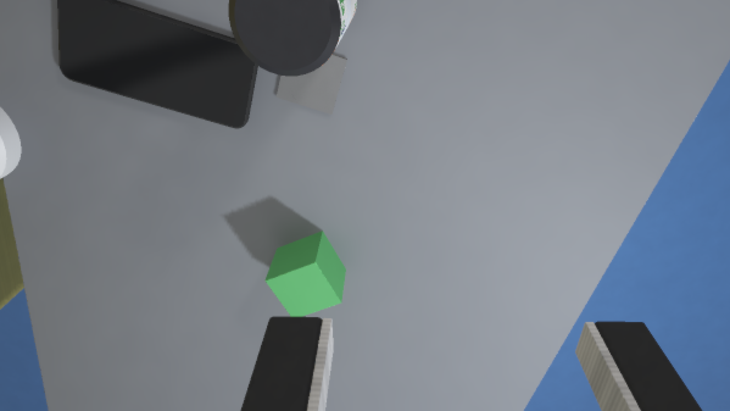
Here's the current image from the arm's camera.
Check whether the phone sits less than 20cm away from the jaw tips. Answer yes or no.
no
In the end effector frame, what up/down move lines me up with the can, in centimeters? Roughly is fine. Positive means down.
-6
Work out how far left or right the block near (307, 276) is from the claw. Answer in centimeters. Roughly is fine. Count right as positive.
-9
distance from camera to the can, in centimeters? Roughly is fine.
21
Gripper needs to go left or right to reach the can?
left
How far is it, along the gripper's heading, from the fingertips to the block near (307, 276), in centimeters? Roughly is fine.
22
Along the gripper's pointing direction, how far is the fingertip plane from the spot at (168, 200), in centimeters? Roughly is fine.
27
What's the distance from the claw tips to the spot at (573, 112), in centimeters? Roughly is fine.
30
